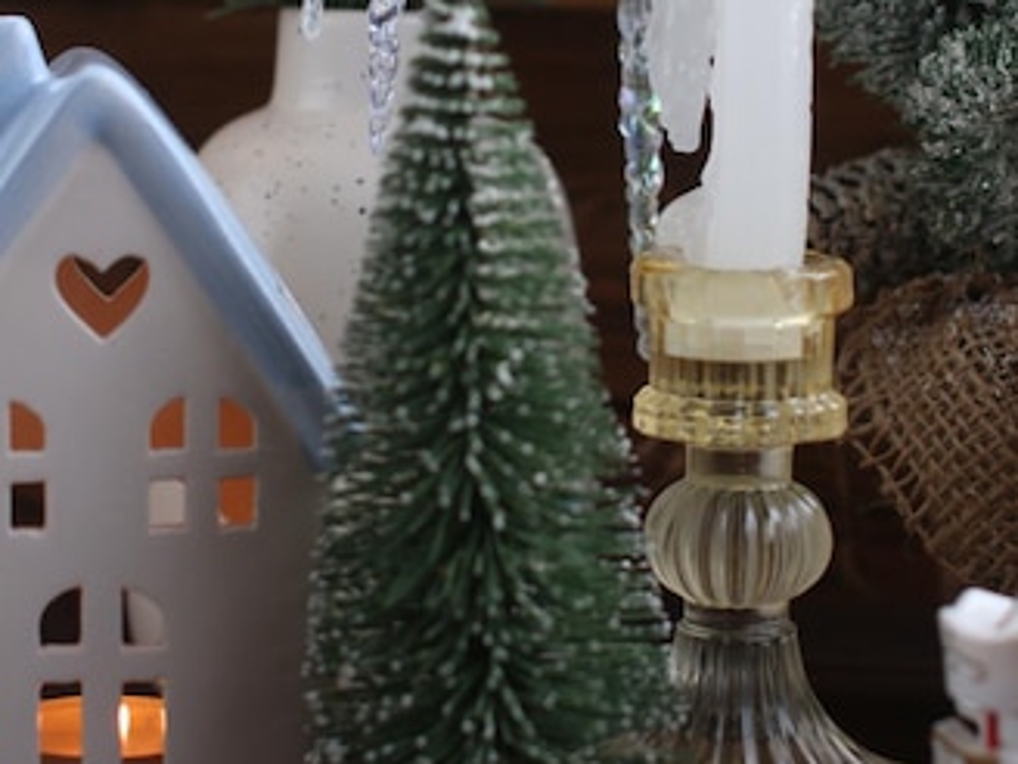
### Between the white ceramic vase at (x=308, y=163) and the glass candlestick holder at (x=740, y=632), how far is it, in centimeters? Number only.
13.5

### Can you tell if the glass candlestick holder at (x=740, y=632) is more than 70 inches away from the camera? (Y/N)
N

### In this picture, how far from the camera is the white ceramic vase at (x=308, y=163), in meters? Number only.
0.856

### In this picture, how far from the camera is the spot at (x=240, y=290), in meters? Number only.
0.762

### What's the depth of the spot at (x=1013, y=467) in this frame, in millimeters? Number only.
873

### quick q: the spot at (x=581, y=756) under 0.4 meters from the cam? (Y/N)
N

